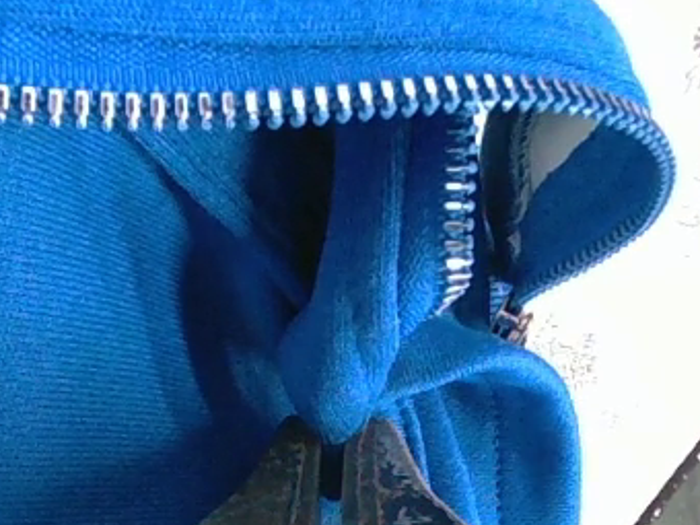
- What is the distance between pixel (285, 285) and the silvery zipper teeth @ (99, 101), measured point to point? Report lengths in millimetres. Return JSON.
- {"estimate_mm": 50}
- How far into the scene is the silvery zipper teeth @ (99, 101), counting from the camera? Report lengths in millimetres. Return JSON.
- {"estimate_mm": 97}
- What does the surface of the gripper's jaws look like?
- Dark, worn and mottled
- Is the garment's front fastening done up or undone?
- It is undone, with its two sides apart.
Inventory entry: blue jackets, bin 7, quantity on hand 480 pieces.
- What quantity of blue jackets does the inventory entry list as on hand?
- The entry lists 480 pieces on hand.
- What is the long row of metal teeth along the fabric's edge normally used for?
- Fastening the garment closed
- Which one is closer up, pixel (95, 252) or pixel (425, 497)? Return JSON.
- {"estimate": "pixel (425, 497)"}
